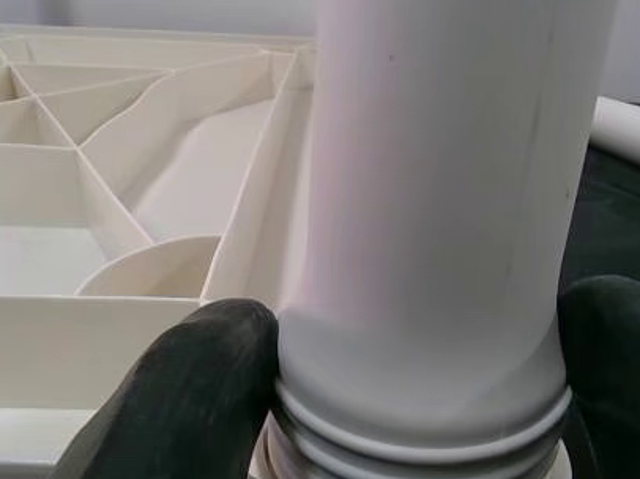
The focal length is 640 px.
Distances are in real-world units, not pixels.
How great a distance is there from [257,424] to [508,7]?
0.060m

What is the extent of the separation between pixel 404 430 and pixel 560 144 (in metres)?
0.040

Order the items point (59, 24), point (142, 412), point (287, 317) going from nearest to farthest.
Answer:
point (142, 412) → point (287, 317) → point (59, 24)

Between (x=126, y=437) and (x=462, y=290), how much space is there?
0.041 m

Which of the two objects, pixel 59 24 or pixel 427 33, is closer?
pixel 427 33

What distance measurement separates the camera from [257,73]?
475mm

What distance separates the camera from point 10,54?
19.61 inches

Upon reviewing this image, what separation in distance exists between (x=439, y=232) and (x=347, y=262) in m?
0.013

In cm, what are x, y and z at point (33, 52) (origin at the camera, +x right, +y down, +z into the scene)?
(-21.9, -14.3, 50.7)

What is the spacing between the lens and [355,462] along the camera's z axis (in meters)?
0.081

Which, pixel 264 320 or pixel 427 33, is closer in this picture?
pixel 427 33

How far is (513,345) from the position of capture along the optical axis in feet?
0.263

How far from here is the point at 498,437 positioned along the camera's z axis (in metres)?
0.078

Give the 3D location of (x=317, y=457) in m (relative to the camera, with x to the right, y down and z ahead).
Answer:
(0.000, 0.029, 0.083)

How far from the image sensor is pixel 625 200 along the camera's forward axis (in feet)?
0.997

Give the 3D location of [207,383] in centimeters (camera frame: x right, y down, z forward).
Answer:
(-1.3, 1.7, 7.4)

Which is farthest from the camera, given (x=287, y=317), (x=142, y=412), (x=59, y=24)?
(x=59, y=24)

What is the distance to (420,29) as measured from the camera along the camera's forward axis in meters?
0.068

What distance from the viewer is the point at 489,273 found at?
0.248 feet

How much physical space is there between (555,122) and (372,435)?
0.144ft

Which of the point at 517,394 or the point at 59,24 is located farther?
the point at 59,24

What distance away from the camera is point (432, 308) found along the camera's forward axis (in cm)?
7.7

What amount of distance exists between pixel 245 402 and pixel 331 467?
0.047ft
